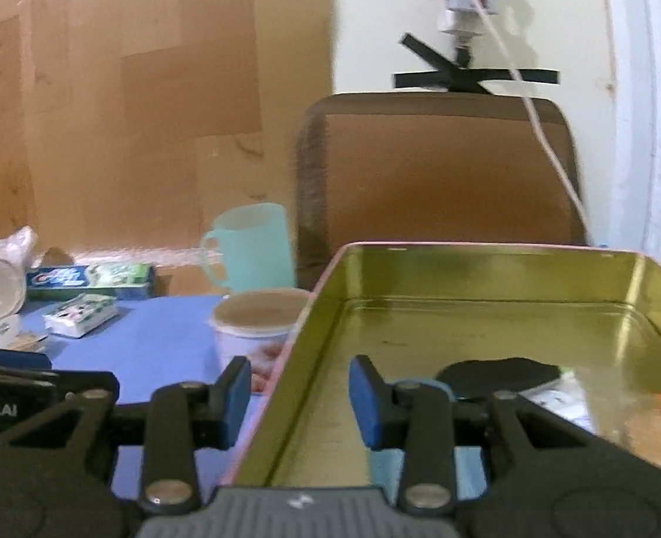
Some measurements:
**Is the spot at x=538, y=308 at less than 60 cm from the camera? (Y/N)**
Y.

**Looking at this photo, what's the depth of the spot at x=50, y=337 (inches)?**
~15.5 in.

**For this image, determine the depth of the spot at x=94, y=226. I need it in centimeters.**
~55.1 cm.

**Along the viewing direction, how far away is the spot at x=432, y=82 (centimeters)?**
~49.7 cm.

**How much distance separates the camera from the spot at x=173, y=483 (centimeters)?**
~5.8 cm.

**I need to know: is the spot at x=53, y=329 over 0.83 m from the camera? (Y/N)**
N.

